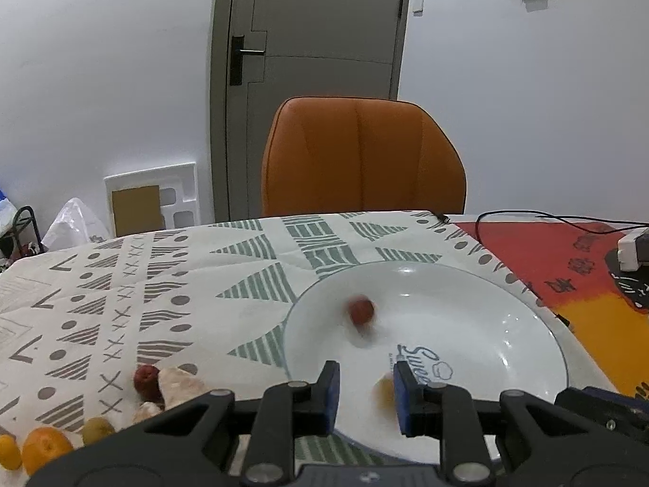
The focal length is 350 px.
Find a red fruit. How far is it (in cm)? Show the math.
Location: (360, 308)
Opposite edges: (355, 297), (367, 324)
Size in the image = sqrt((367 - 355)^2 + (324 - 297)^2) = 30 px
True size ≈ 2.5 cm
Distance from the camera = focal length * true size / size in the image = 350 * 2.5 / 30 = 29.2 cm
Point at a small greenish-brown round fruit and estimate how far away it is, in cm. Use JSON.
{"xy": [96, 428], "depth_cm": 16.0}
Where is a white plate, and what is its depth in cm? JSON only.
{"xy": [457, 327], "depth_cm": 30.6}
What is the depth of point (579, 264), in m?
0.483
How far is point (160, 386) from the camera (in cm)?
20.2
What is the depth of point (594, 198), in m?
0.761
